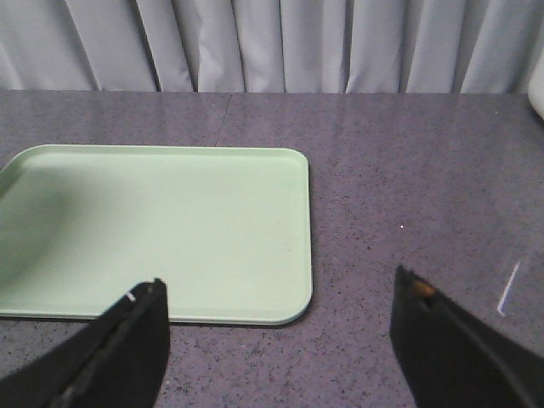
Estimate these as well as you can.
**Question:** Tell me the distance between the camera and the point at column 282, row 376. [centimeters] Number only.
**Answer:** 32

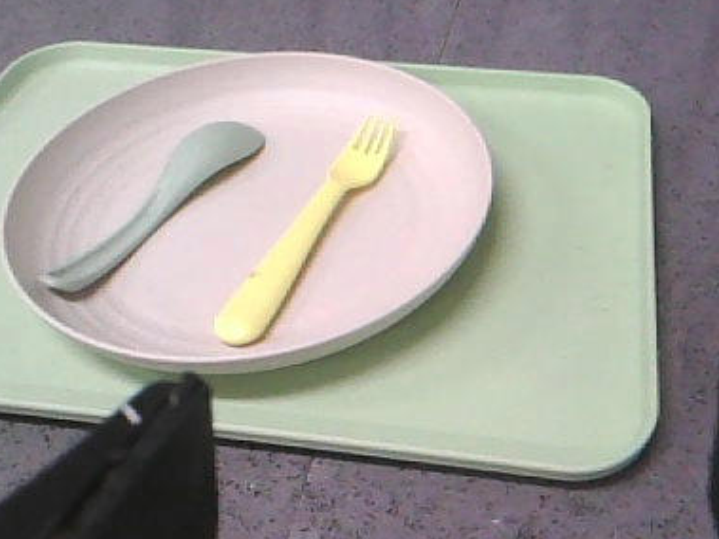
**Question:** Tell me the distance between the camera and the point at column 672, row 69. [centimeters] Number only.
**Answer:** 55

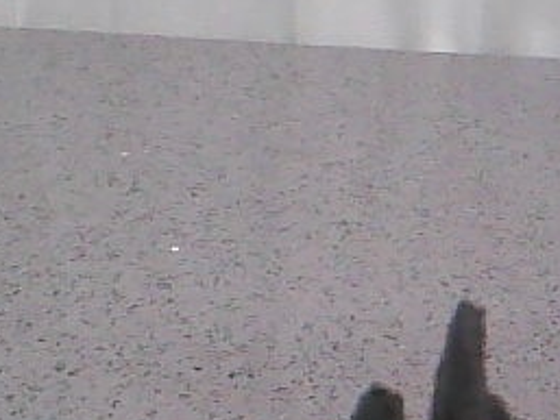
**Question:** Tell me the distance between the camera and the point at column 454, row 349. [centimeters] Number only.
**Answer:** 13

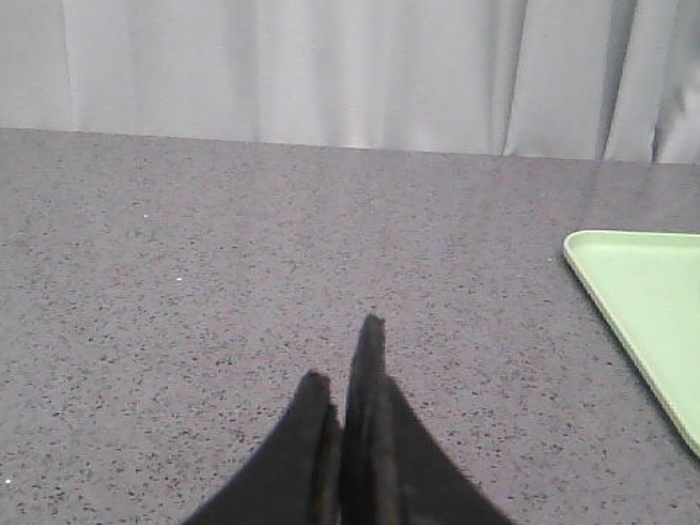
**Question:** Tell me the distance between the camera and the point at column 92, row 305. [centimeters] Number only.
**Answer:** 46

